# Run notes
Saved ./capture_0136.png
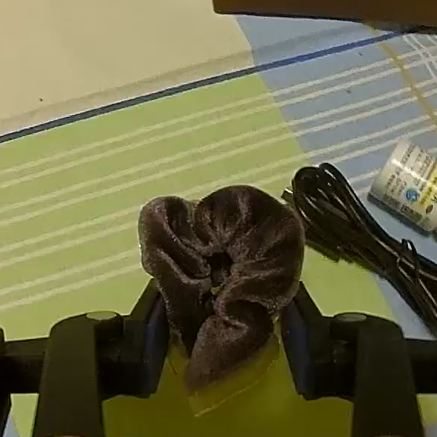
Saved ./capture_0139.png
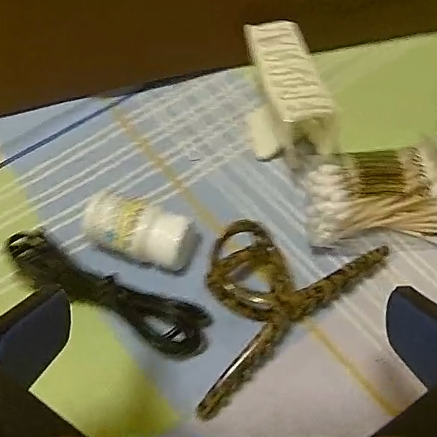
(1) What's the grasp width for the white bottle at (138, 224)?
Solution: 1.1 inches
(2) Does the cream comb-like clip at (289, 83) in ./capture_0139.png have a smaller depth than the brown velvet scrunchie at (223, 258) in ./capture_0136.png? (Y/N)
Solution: N
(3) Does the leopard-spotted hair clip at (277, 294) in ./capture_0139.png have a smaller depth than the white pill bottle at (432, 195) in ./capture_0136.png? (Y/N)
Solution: N
